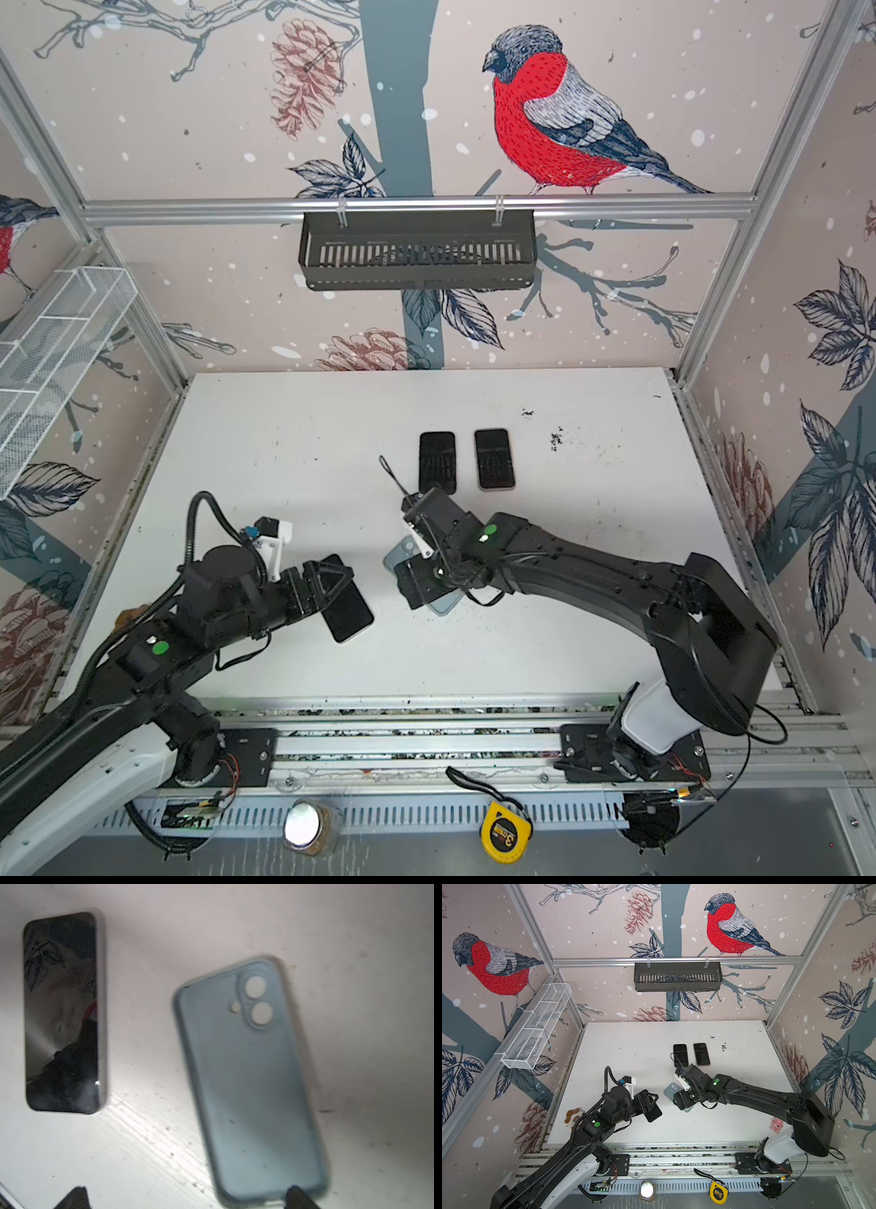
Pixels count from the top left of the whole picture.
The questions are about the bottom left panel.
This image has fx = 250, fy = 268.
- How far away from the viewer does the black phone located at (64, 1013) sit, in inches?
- The black phone located at (64, 1013) sits about 8 in away.
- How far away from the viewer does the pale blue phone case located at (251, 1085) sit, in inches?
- The pale blue phone case located at (251, 1085) sits about 7 in away.
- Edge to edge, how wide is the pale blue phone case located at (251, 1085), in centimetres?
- Something like 8 cm.
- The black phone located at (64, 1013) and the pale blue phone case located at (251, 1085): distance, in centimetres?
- It's about 15 cm.
